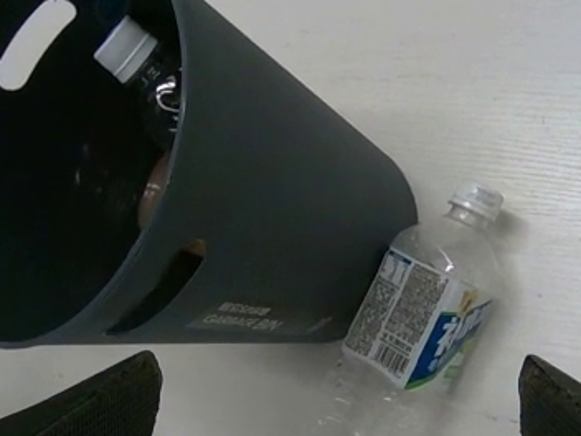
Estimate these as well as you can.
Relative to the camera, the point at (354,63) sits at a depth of 52 centimeters.
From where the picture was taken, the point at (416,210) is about 46 centimeters away.
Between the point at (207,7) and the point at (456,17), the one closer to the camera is the point at (207,7).
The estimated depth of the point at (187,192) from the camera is 26 centimeters.
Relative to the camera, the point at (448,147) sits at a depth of 46 centimeters.
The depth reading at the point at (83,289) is 40 centimeters.
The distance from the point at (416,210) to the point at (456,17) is 14 centimeters.
